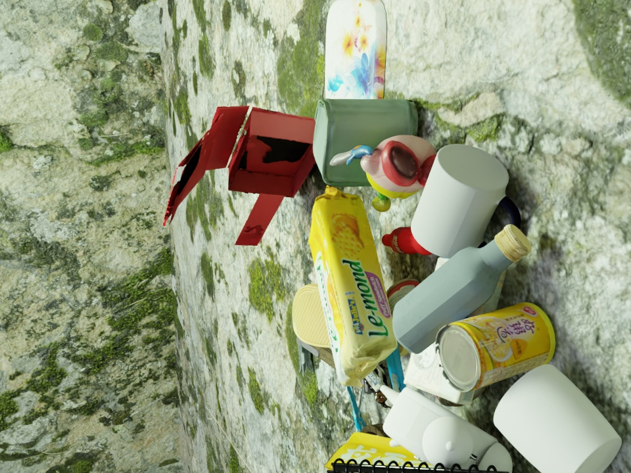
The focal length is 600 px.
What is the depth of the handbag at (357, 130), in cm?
77.4
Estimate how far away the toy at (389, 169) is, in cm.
72.1
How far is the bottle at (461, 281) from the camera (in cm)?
61.6
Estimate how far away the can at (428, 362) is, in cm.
73.7
